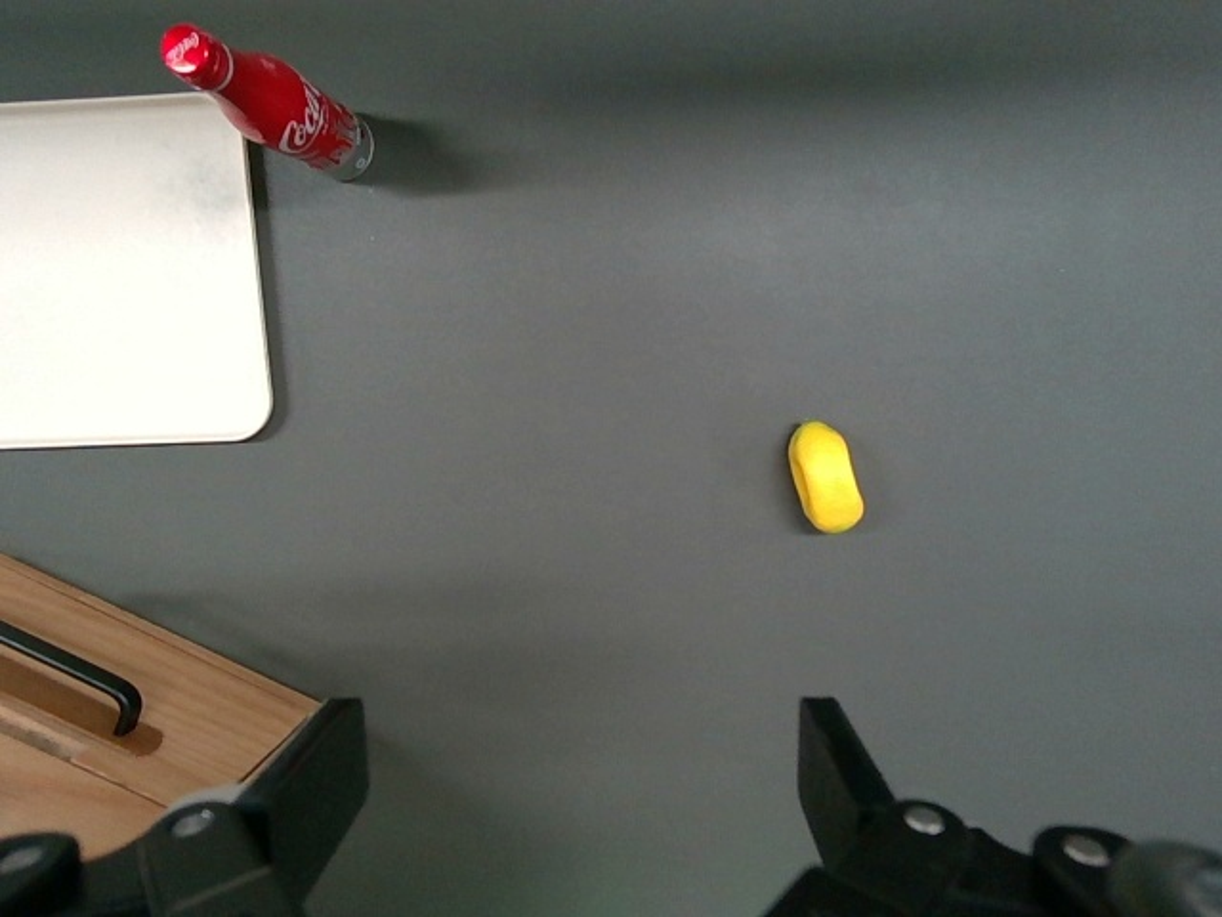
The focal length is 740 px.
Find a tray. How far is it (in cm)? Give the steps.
Pixel: (125, 270)
Opposite edges: (127, 97), (138, 443)
Apparent size = √((138 − 127)² + (443 − 97)²) = 346 px
True size ≈ 27.2 cm
Distance from the camera = focal length × true size ÷ apparent size = 740 × 27.2 ÷ 346 = 58.2 cm
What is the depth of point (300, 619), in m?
0.616
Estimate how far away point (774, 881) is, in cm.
63.1
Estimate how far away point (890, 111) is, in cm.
54.8
